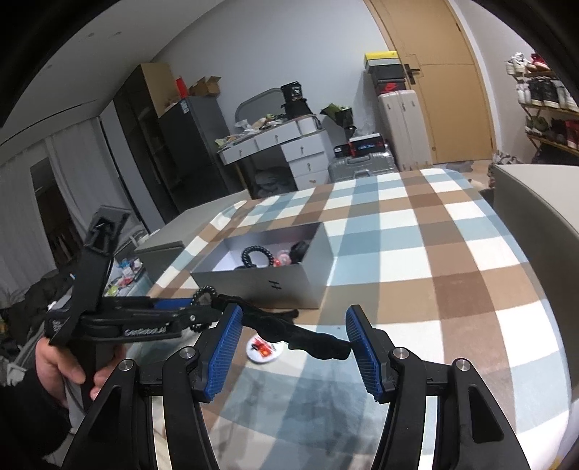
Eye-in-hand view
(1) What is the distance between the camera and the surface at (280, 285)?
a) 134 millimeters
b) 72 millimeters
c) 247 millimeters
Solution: c
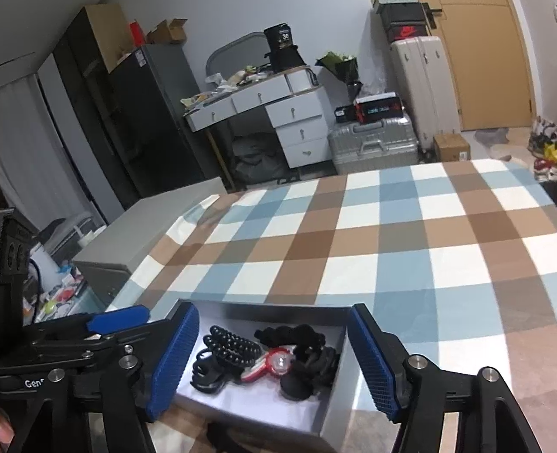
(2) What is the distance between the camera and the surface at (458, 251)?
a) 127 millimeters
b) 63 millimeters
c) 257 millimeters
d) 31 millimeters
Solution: c
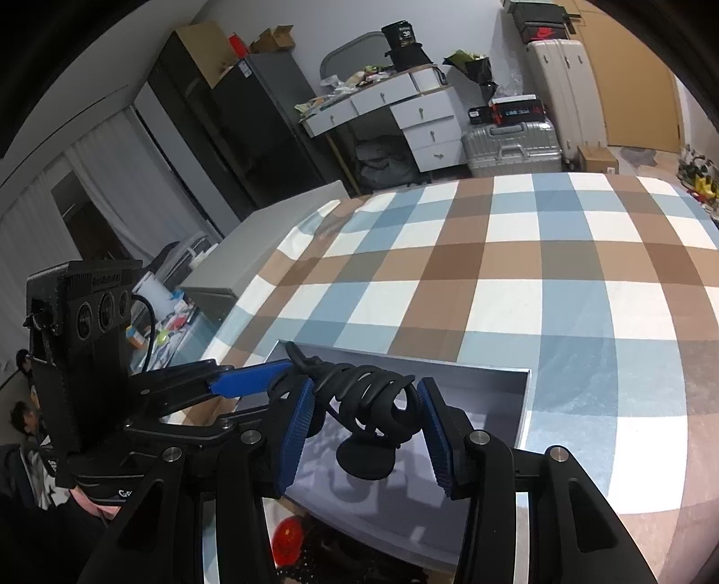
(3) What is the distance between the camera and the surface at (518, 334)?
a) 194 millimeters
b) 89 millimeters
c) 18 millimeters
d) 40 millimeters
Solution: a
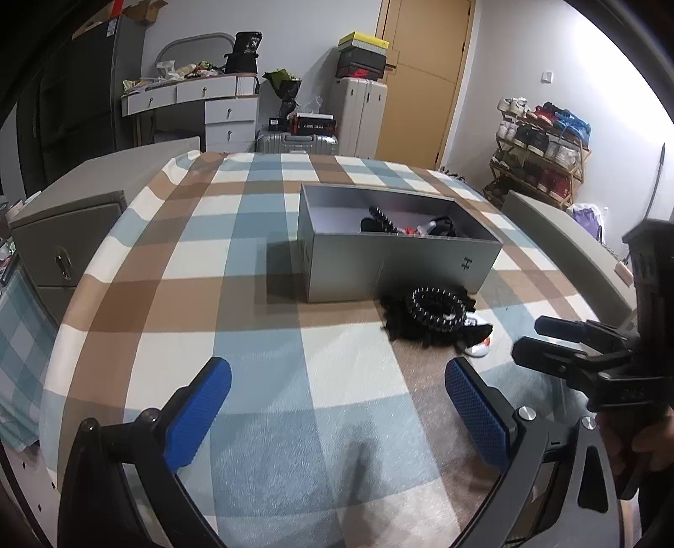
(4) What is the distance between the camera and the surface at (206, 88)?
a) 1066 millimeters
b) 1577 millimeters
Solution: a
